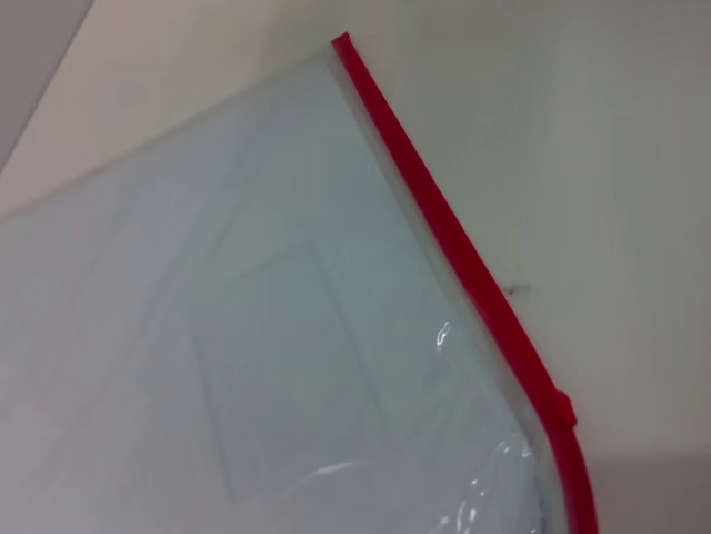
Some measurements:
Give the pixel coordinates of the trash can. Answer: No trash can in view, so I can't say.
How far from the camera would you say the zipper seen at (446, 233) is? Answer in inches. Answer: 10.5 inches.
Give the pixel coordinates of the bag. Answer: (244, 334)
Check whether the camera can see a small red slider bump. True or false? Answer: True.
